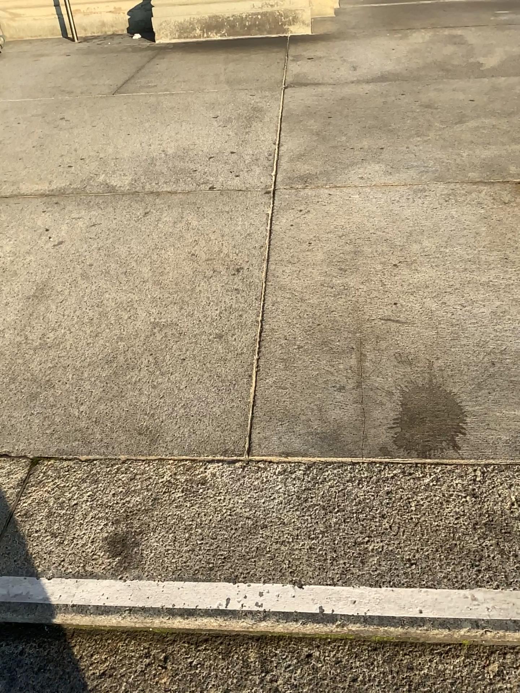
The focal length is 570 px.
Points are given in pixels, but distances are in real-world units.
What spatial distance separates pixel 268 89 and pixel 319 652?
3196 mm

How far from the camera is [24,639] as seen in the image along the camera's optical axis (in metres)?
1.12

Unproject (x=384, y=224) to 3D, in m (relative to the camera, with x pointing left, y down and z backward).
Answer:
(-0.45, -0.41, -2.04)

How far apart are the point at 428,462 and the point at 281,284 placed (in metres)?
0.77

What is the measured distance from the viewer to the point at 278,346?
154 cm

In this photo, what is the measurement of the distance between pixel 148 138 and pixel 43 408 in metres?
1.91

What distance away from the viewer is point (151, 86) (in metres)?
3.71

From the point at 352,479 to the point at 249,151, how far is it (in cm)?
190

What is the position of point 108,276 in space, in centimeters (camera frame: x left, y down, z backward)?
(49, -21, -188)

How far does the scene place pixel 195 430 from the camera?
1.32 meters

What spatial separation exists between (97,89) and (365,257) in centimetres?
271

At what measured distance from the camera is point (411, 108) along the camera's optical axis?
3.01 meters

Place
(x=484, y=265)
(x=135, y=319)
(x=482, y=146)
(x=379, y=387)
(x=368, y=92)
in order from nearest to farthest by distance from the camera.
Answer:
(x=379, y=387), (x=135, y=319), (x=484, y=265), (x=482, y=146), (x=368, y=92)

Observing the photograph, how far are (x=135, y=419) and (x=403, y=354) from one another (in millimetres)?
696

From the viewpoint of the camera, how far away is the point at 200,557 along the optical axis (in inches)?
42.2

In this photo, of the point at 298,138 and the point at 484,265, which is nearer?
the point at 484,265

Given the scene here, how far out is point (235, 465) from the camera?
1245 mm

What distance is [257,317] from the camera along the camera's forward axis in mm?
1656

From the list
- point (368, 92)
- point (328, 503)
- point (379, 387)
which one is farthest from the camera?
point (368, 92)

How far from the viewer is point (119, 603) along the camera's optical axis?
1.02m

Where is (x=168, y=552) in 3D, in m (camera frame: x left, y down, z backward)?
(0.17, 0.40, -1.09)

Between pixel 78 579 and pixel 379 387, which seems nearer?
pixel 78 579

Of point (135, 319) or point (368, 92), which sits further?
point (368, 92)
